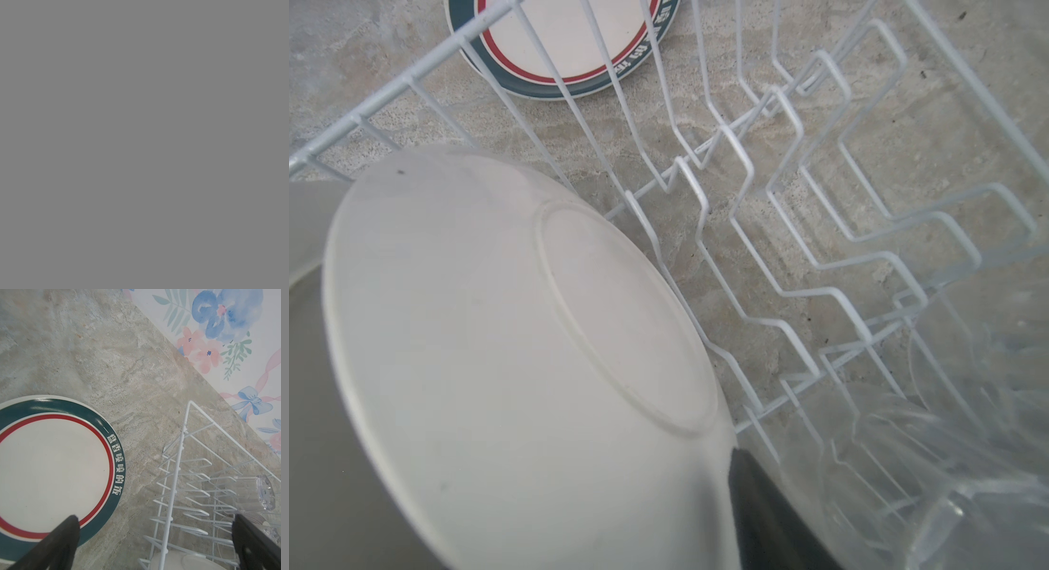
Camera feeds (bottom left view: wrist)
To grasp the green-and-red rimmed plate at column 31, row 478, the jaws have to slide left.
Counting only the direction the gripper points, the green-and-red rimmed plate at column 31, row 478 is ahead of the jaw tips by 0.09 m.
